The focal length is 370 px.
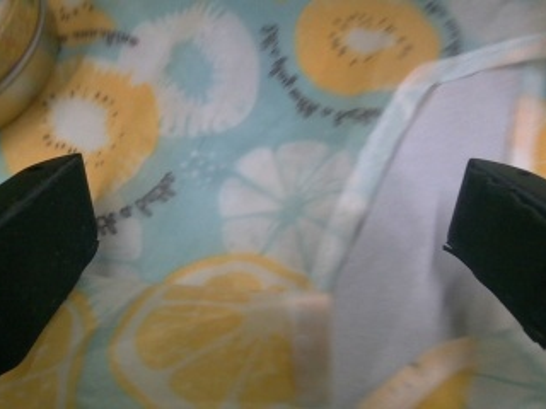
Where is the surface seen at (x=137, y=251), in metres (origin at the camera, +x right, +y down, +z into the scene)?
(-0.036, 0.012, 0.095)

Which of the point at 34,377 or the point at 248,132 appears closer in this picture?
the point at 34,377

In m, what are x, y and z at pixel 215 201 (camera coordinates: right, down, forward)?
(-0.016, -0.001, 0.102)

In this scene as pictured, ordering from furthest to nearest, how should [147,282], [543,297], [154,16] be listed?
[154,16] → [147,282] → [543,297]

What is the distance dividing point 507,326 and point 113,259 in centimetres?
10.7

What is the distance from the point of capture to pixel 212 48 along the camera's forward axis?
0.383 ft

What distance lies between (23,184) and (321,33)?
0.331 ft

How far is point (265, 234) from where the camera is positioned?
0.101 meters

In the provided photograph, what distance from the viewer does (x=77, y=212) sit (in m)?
0.075

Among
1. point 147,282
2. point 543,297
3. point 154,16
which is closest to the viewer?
point 543,297

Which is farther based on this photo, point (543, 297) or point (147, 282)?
point (147, 282)

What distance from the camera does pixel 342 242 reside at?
10.4cm

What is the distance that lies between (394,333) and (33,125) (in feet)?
0.380

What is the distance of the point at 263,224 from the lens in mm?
102

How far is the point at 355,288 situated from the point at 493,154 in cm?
6.3

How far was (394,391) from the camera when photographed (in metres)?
0.095

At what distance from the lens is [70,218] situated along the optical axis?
0.073 meters

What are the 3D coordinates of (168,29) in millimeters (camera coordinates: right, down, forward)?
(-34, -57, 117)

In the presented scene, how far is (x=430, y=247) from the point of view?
108mm

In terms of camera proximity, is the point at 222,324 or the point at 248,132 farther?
the point at 248,132

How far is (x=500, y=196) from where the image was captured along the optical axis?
77 mm

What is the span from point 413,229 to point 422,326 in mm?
27

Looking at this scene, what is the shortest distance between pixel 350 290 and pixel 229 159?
50 mm
